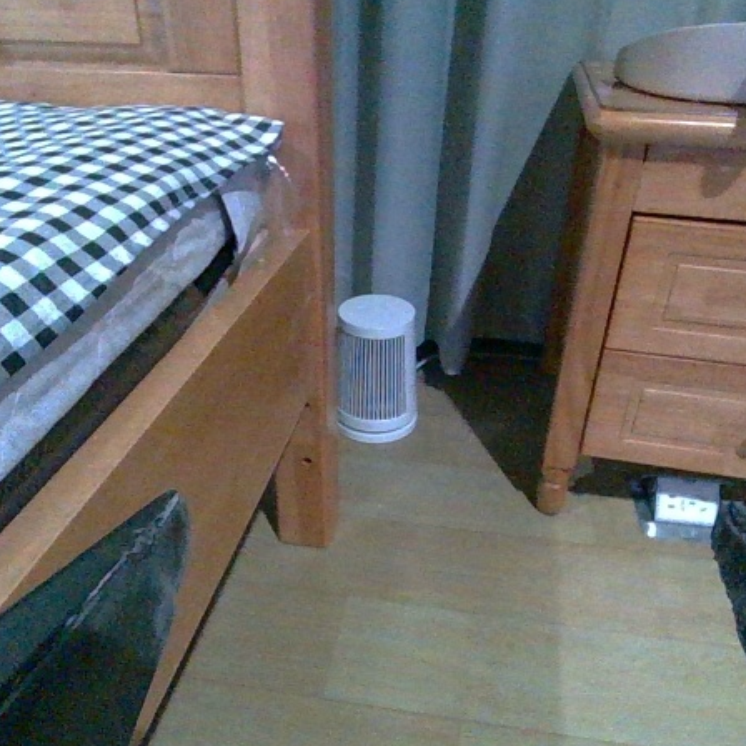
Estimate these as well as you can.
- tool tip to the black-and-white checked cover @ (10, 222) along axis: 207 millimeters
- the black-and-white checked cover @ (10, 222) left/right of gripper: Left
